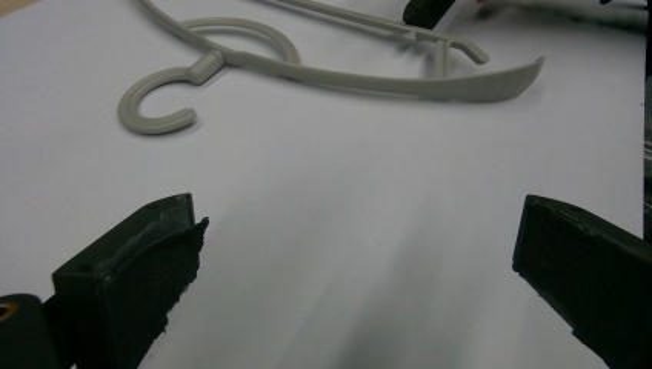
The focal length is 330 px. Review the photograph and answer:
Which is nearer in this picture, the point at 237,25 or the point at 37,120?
the point at 37,120

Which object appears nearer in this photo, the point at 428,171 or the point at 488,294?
the point at 488,294

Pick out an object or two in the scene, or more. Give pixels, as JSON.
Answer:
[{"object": "hanger", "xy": [346, 79]}]

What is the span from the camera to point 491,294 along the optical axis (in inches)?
6.00

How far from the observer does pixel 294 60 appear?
0.264m

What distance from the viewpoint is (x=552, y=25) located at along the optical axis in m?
0.302

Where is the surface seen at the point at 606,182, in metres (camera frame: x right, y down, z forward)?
(0.164, -0.001, 0.192)

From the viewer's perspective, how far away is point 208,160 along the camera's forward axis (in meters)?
0.202

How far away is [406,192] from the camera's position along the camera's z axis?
188 millimetres

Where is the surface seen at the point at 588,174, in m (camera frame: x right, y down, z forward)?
(0.156, -0.006, 0.196)

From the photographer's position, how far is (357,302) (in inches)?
5.92

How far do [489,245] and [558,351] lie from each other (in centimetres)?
5.1

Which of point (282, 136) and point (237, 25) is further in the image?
point (237, 25)

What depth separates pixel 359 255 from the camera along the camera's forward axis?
0.538 feet

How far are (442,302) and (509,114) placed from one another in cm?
14.8

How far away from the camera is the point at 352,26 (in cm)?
30.1

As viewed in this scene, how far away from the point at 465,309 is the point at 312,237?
0.256 feet

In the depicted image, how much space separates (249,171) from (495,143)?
0.508 feet
